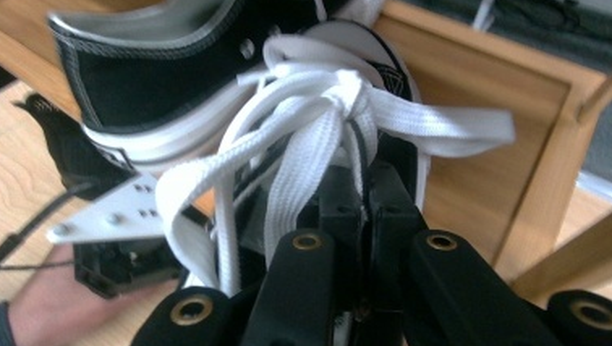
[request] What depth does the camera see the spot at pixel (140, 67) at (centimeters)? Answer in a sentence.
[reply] From where the picture was taken, the spot at pixel (140, 67) is about 15.7 centimeters away.
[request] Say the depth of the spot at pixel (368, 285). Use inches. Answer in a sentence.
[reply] Measured from the camera, the spot at pixel (368, 285) is 3.3 inches away.
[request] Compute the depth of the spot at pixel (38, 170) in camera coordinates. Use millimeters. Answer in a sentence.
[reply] From the lens, the spot at pixel (38, 170) is about 439 millimeters away.
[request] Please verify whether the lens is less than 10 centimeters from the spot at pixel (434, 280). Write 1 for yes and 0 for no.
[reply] 1
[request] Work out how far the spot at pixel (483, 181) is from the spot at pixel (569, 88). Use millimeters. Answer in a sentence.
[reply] The distance of the spot at pixel (483, 181) from the spot at pixel (569, 88) is about 106 millimeters.
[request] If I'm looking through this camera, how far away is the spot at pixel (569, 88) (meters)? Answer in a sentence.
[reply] Looking through the camera, the spot at pixel (569, 88) is about 0.226 meters away.
